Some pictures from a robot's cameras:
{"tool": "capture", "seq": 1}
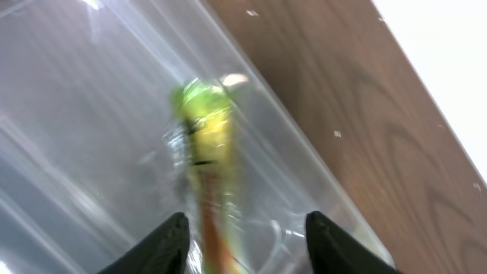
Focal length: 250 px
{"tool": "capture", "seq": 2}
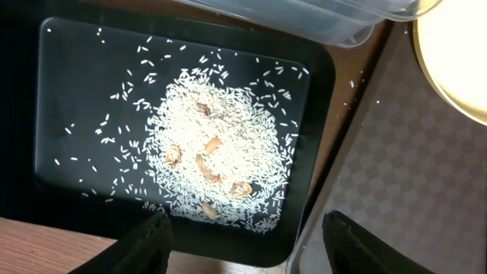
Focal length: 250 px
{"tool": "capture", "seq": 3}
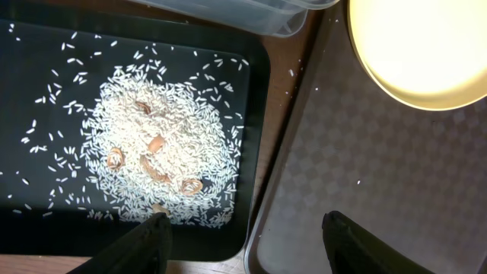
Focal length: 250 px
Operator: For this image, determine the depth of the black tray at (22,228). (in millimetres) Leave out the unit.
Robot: 220
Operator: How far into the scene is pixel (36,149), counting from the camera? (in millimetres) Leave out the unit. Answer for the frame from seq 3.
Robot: 212
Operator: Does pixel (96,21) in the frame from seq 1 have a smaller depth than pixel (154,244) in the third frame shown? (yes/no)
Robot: no
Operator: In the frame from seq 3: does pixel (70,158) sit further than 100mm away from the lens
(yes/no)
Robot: yes
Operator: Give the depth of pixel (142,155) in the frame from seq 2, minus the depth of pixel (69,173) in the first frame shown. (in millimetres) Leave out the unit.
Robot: 56
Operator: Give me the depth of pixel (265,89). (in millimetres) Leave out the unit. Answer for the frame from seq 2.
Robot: 222
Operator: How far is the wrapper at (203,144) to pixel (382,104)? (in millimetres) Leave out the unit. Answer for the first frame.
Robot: 235
